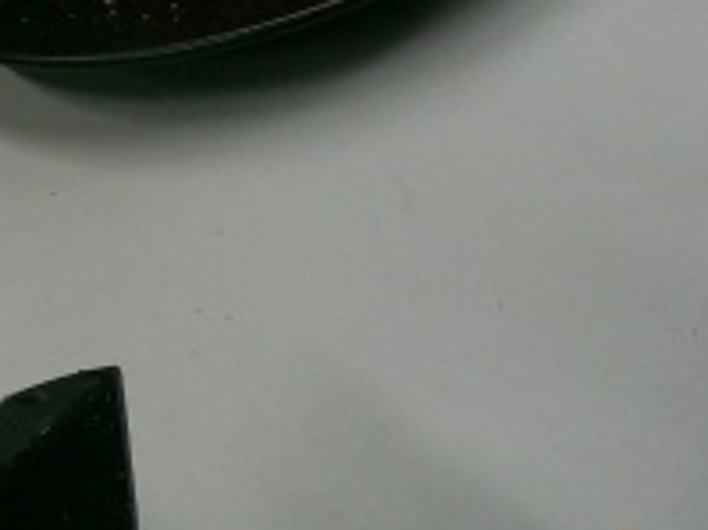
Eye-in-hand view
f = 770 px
The z-distance from the camera to the white table at (677, 161) is 6in.
The distance between the lens and the spot at (1, 272) is 7in.
The spot at (129, 55) has a depth from the camera of 6in.
The spot at (122, 40) has a depth from the camera of 7in.
Measured point to point, the spot at (122, 40) and the white table at (677, 161) are 5in apart.
The camera's distance to the spot at (418, 321) comes out to 5in.
